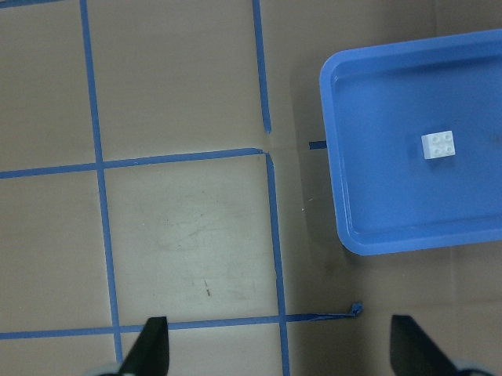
How far off are the gripper fingertips from the white block? Answer in a sentence.

The white block is located 15.9 inches from the end effector's fingertips.

